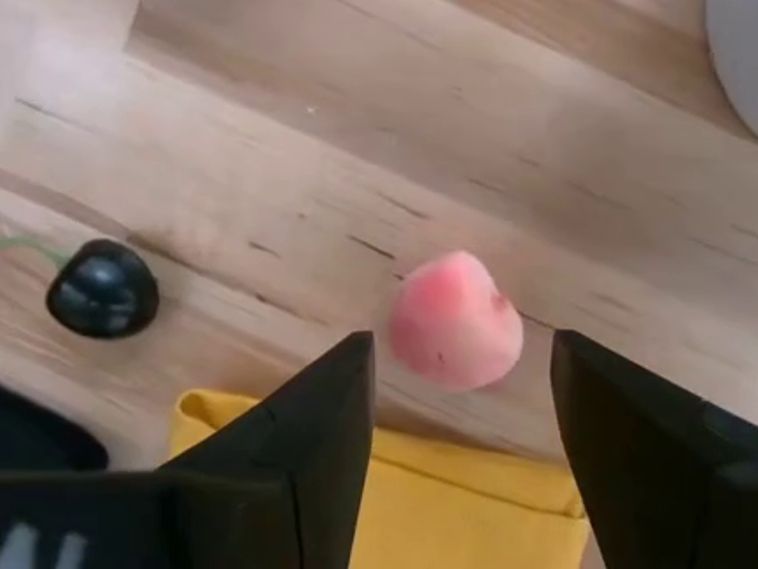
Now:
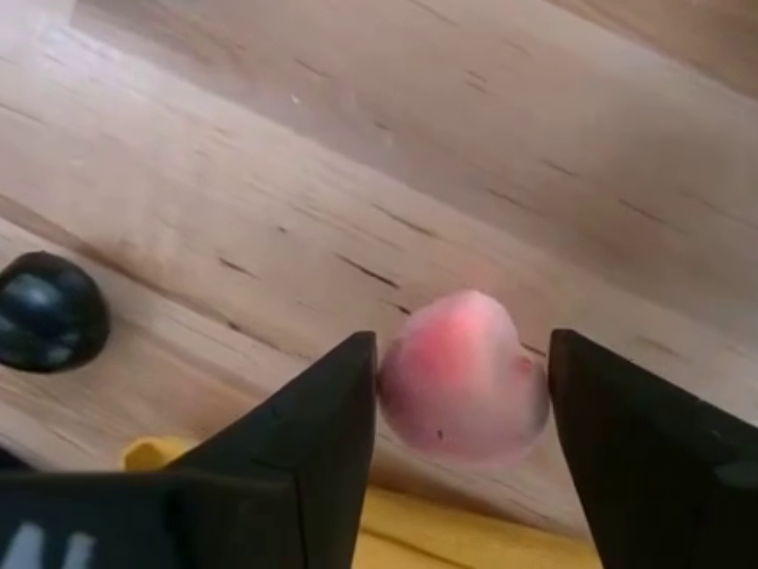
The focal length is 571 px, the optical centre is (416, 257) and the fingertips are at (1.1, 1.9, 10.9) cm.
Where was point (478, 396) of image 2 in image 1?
[470, 331]
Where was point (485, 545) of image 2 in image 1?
[474, 467]
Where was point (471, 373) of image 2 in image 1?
[464, 314]
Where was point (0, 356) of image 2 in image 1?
[72, 323]
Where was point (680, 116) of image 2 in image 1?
[612, 117]
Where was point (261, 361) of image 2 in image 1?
[283, 327]
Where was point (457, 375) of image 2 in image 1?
[453, 316]
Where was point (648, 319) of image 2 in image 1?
[598, 278]
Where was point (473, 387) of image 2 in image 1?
[465, 325]
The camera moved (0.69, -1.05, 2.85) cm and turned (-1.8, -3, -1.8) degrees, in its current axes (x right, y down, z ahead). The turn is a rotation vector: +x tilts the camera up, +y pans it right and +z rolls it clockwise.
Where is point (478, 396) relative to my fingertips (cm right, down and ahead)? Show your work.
In image 1: (470, 331)
Lens distortion: small
Without the rotation = (470, 331) rotated by (1.8, 3, 1.8) degrees = (498, 315)
Parallax in y = 315 - 396 = -81 px
Pixels from centre = 315 - 257 = 58 px
Depth = (focal length * move down - pixels from centre * move ahead) / parallax = (571 * (-1.05) - 58 * 2.85) / (-81) = (-599.55 - 165.3) / (-81) = -764.85 / (-81) = 9.4 cm
Right of the camera = (x - centre x) * depth / focal length = (478 - 416) * 9.4 / 571 = 1.0 cm
Down from the camera = (y - centre y) * depth / focal length = (396 - 257) * 9.4 / 571 = 2.3 cm
From the fingertips = (right, down, depth) - fingertips = (1.0, 2.3, 9.4) - (1.1, 1.9, 10.9) = (-0.1, 0.4, -1.5) cm
Between the fingers? yes
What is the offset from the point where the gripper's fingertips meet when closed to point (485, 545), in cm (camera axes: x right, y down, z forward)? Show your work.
In image 1: (474, 467)
Lens distortion: small
Without the rotation = (474, 467) rotated by (1.8, 3, 1.8) degrees = (497, 450)
Parallax in y = 450 - 545 = -95 px
Pixels from centre = 450 - 257 = 193 px
Depth = (focal length * move down - pixels from centre * move ahead) / parallax = (571 * (-1.05) - 193 * 2.85) / (-95) = (-599.55 - 550.05) / (-95) = -1149.6 / (-95) = 12.1 cm
Right of the camera = (x - centre x) * depth / focal length = (485 - 416) * 12.1 / 571 = 1.5 cm
Down from the camera = (y - centre y) * depth / focal length = (545 - 257) * 12.1 / 571 = 6.1 cm
From the fingertips = (right, down, depth) - fingertips = (1.5, 6.1, 12.1) - (1.1, 1.9, 10.9) = (0.4, 4.2, 1.2) cm
Between the fingers? no
